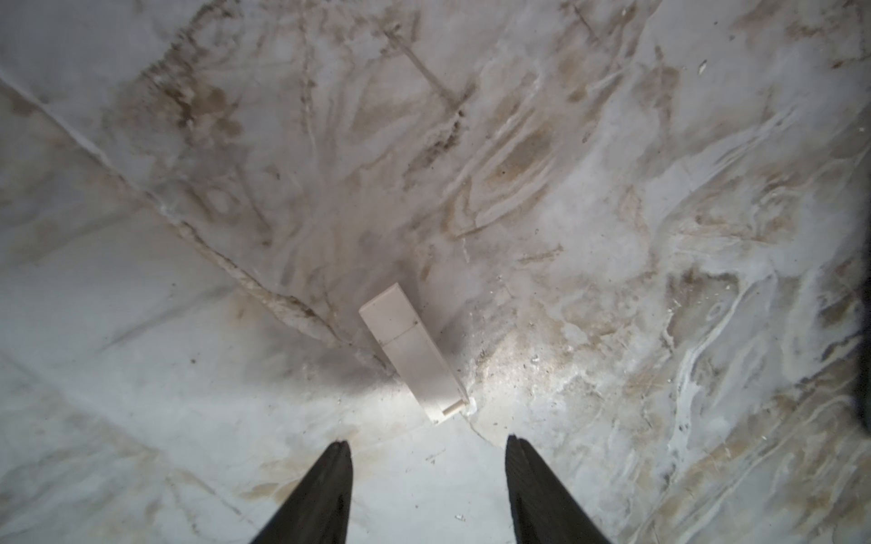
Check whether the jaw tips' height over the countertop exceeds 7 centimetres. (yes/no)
No.
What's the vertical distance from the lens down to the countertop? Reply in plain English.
The camera is at 11.8 centimetres.
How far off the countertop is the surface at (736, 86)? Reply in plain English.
Its height is 0.0 centimetres.
